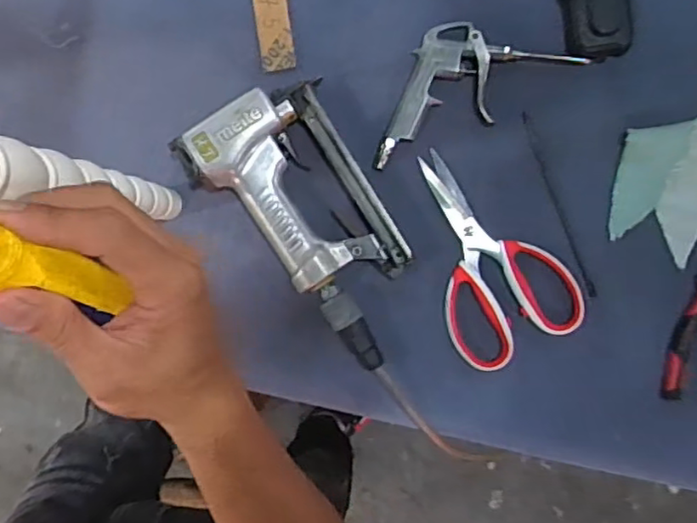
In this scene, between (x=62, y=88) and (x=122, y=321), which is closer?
(x=122, y=321)

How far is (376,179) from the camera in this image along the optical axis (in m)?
0.558

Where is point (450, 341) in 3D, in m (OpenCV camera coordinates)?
(0.088, 0.070, 0.556)

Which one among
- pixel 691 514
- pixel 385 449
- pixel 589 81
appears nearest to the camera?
pixel 589 81

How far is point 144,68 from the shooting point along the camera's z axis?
575 mm

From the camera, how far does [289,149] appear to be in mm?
551

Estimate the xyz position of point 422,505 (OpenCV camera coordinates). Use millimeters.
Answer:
(149, 495, 1300)

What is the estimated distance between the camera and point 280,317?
0.582 metres

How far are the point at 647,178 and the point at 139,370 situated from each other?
0.450m

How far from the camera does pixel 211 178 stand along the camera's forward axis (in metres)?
0.536

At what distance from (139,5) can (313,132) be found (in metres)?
0.201

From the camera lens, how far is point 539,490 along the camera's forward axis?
1226mm

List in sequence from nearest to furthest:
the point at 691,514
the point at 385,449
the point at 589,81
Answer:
the point at 589,81, the point at 691,514, the point at 385,449

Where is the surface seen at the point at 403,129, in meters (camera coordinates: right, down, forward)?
(0.047, -0.114, 0.550)

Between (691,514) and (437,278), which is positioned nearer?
(437,278)

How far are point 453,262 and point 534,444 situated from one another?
0.192m

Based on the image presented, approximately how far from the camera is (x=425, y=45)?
1.796 ft

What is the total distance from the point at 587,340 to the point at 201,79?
406mm

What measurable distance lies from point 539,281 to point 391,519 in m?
0.945

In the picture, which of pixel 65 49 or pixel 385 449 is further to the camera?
pixel 385 449

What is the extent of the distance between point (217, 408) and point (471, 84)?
1.194 feet

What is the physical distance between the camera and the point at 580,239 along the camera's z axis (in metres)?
0.568

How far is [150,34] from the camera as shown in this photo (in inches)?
22.57
